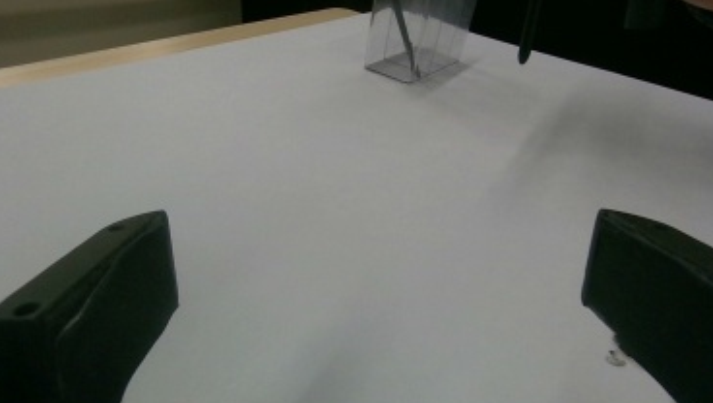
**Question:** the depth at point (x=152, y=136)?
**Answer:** About 28.7 cm

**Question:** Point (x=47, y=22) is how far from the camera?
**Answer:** About 119.7 cm

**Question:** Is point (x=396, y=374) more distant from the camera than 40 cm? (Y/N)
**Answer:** N

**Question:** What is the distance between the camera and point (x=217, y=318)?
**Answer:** About 18.0 cm

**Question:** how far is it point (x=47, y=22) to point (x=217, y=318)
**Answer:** About 146.0 cm

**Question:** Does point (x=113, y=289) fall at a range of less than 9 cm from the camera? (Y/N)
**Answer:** Y

